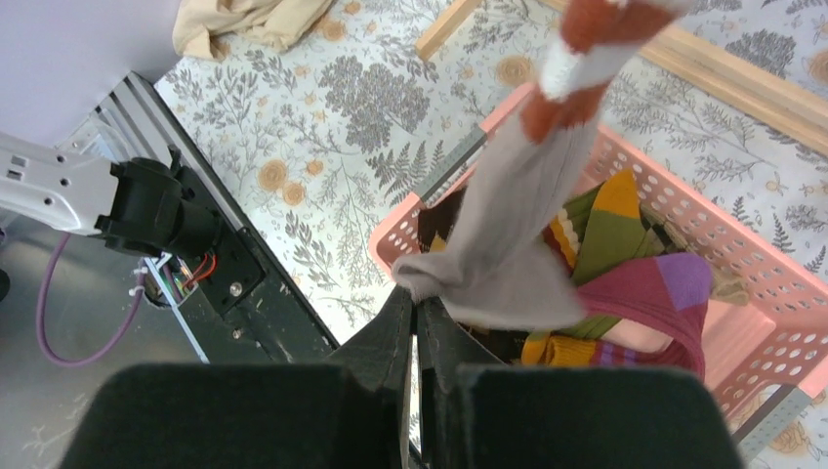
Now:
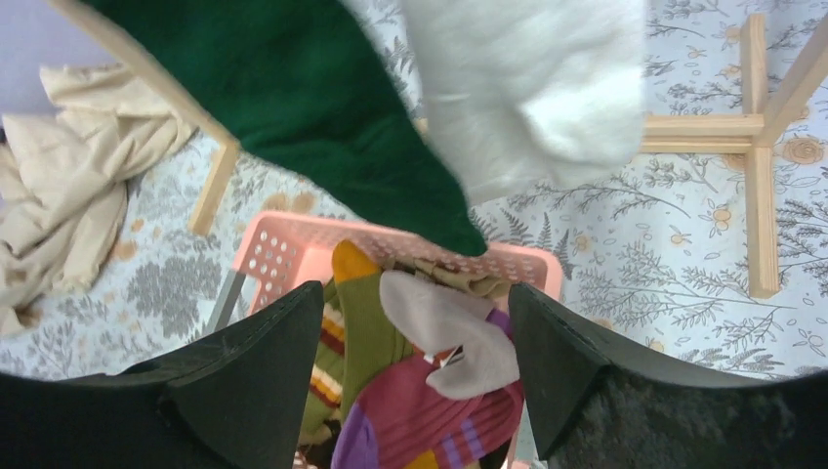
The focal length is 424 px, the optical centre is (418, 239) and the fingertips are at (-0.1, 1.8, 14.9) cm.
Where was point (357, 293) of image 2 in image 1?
[611, 229]
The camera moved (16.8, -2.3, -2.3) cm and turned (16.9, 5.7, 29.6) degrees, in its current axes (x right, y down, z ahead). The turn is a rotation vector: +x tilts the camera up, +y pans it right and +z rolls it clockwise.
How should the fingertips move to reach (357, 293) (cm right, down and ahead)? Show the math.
In image 1: (611, 229)
Lens distortion: small
Without the rotation = (611, 229) rotated by (-16.9, -5.7, -29.6) degrees = (567, 267)
Parallax in x = 567 − 357 = 210 px
Pixels from centre = 567 − 418 = 149 px
Depth = (focal length × move right − pixels from centre × move ahead) / parallax = (424 × 16.8 − 149 × (-2.3)) / 210 = (7123.2 − (-342.7)) / 210 = 7465.9 / 210 = 35.6 cm
Right of the camera = (x − centre x) × depth / focal length = (357 − 418) × 35.6 / 424 = -5.1 cm
Down from the camera = (y − centre y) × depth / focal length = (293 − 239) × 35.6 / 424 = 4.5 cm
Offset = (right, down, depth) − fingertips = (-5.1, 4.5, 35.6) − (-0.1, 1.8, 14.9) = (-5.0, 2.7, 20.7) cm
Between the fingers? no
